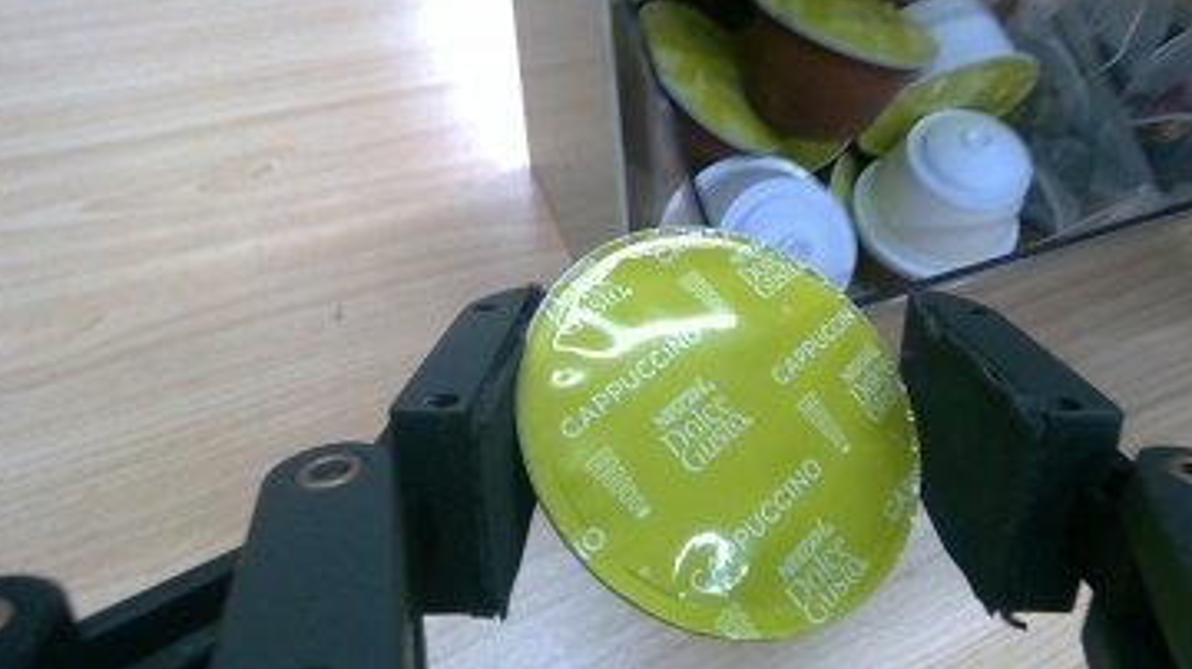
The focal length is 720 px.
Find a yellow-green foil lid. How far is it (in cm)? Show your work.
Pixel: (720, 435)
Opposite edges: (720, 233), (720, 634)
Span in the image = 634 − 233 = 401 px
Physical span ≈ 4.5 cm
Depth = focal length × physical span ÷ span in the image = 720 × 4.5 ÷ 401 = 8.1 cm
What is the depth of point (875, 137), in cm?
21.1
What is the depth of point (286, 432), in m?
0.217
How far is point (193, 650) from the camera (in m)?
0.065
